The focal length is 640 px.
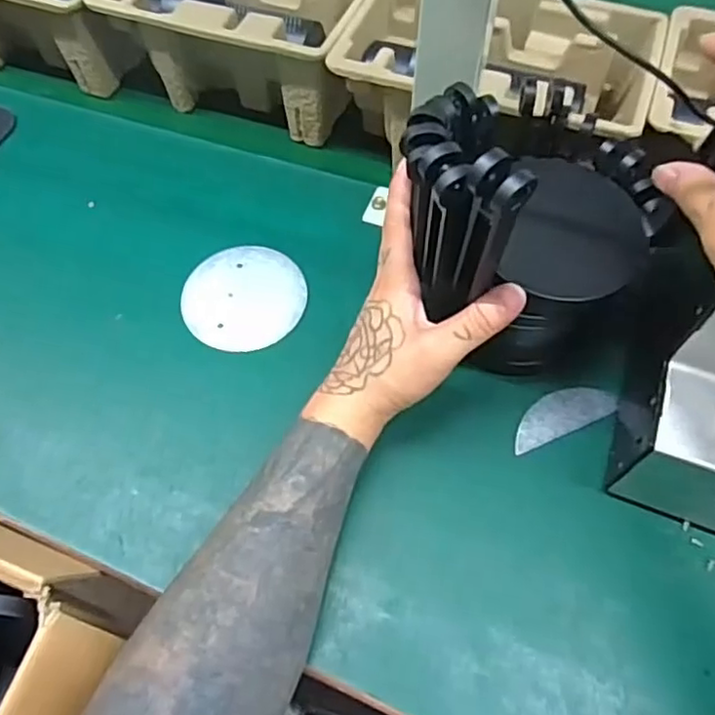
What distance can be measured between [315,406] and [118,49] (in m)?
0.444

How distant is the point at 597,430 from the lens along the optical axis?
1.414 ft

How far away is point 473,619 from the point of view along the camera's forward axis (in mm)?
380

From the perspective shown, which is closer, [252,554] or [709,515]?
[252,554]

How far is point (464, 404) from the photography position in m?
0.443

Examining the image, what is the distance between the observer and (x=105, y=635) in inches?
13.49

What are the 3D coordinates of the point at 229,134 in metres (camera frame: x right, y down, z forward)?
(-0.120, -0.210, 0.579)

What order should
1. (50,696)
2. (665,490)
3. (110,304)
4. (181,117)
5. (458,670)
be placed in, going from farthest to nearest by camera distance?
(181,117), (110,304), (665,490), (458,670), (50,696)

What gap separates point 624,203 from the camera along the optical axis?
385mm

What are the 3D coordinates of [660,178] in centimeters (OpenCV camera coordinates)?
(15.4, -9.2, 33.3)

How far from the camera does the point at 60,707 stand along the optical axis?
1.065 ft

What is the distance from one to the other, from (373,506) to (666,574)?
0.563 feet

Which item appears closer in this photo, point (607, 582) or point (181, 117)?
point (607, 582)

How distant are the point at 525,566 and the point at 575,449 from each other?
0.272 ft

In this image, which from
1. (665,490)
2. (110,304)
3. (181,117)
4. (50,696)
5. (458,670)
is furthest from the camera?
(181,117)

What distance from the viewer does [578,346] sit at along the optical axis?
441 millimetres

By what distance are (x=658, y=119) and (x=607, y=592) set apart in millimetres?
301

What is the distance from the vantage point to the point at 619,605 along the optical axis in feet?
1.270

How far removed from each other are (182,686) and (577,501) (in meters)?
0.248

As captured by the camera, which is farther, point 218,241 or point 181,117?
point 181,117

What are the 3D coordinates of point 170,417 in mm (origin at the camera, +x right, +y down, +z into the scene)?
(-129, 41, 435)

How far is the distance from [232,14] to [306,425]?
35.1 centimetres

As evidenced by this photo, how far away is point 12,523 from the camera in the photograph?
404 mm
